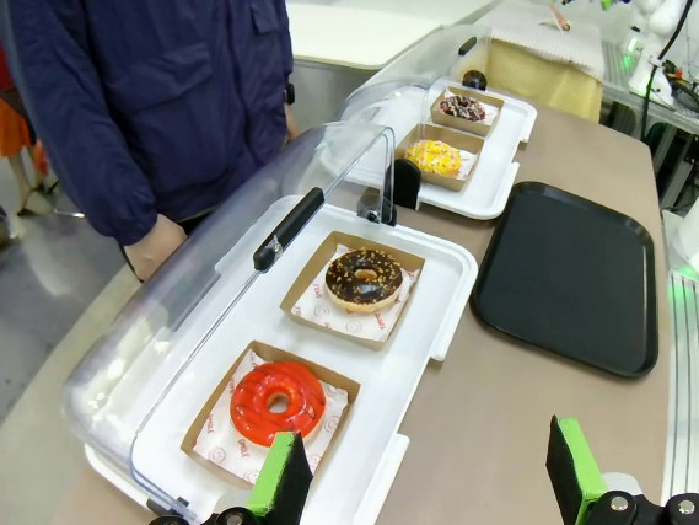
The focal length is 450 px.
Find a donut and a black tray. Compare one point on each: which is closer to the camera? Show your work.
Donut: at (285, 381), depth ≈ 43.0 cm
Black tray: at (566, 282), depth ≈ 60.2 cm
Compare the depths: 43.0 < 60.2
Answer: donut
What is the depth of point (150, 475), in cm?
38.5
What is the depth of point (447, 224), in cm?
65.7
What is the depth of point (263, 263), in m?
0.313
